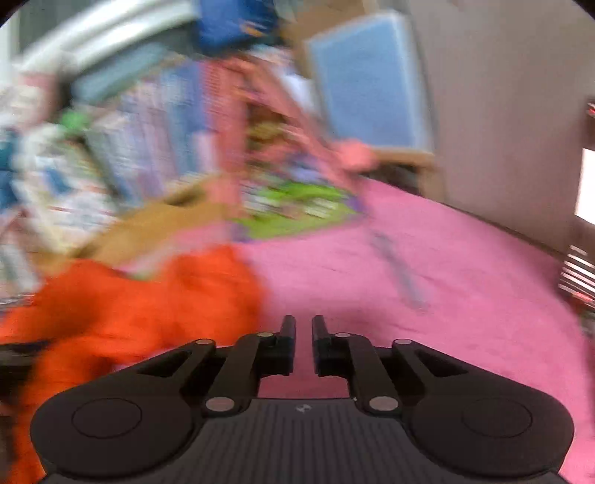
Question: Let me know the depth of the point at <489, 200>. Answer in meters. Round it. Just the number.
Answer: 0.26

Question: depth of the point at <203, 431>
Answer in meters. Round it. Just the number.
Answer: 0.05

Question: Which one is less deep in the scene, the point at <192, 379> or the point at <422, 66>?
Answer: point at <192, 379>

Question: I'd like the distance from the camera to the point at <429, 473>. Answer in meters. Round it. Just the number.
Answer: 0.03

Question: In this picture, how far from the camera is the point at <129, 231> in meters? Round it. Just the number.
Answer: 0.44

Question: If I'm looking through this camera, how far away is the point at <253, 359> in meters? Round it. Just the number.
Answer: 0.08

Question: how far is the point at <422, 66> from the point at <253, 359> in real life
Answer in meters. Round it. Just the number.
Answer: 0.35

